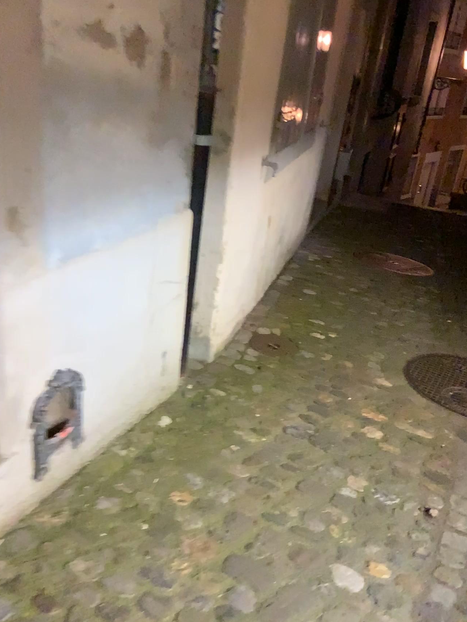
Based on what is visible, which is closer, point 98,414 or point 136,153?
point 136,153

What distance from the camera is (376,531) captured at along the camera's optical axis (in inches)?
73.3

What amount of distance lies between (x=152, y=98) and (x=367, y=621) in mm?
1596

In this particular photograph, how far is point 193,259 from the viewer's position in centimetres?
249

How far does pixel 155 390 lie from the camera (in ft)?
7.71

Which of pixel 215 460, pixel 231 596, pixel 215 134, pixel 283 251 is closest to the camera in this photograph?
pixel 231 596

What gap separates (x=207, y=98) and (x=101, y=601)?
5.34 ft

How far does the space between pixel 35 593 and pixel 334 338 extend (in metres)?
2.22

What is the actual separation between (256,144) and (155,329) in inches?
43.1

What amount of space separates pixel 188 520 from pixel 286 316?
188cm

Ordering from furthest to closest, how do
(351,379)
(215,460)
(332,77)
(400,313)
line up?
(332,77) → (400,313) → (351,379) → (215,460)

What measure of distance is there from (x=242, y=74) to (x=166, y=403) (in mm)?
1351

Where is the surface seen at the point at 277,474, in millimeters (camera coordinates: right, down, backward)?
(158, 579, -2053)

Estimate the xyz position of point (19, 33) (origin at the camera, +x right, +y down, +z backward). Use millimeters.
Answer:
(-453, -587, -1218)

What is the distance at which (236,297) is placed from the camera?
10.2ft

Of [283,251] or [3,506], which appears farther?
[283,251]

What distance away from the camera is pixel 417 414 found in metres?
2.65

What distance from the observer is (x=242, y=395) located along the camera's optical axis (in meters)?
2.53

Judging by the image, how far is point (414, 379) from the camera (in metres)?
2.99

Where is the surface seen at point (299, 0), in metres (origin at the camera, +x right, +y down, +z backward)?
(0.33, -1.57, -2.89)

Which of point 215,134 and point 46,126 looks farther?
point 215,134

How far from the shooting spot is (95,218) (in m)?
1.65

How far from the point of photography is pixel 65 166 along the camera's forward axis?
1468mm
